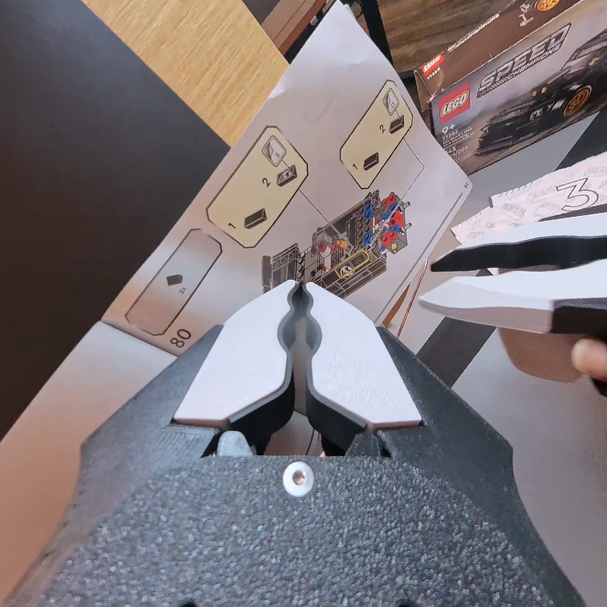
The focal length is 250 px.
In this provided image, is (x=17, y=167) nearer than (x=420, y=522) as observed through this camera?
No

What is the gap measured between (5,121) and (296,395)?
0.159 m

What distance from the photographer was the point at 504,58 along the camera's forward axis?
24.2 centimetres

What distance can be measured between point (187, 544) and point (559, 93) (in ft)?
1.519

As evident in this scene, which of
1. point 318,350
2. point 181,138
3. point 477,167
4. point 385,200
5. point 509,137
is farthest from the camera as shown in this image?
point 477,167

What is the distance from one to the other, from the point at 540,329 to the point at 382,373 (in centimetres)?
7.6

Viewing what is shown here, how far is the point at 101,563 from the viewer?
0.039 metres

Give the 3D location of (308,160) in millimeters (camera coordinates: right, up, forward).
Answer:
(3, 70, 124)

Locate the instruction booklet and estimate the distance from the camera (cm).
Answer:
(328,170), 13.0 cm

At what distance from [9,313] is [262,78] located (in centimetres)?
13.8

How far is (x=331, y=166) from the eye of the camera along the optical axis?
0.130 m

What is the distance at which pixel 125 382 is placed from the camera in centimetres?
9.8

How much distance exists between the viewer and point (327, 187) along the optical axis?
5.20 inches

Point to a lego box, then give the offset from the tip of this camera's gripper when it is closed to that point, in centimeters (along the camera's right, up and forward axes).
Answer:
(512, 95), offset (22.4, 21.2, 12.8)

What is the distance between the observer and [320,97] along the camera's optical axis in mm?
119

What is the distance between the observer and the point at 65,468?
0.291ft

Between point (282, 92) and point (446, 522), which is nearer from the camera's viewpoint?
point (446, 522)

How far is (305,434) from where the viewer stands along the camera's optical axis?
14.5 centimetres

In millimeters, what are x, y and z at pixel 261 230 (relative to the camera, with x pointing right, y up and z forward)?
(-20, 35, 123)
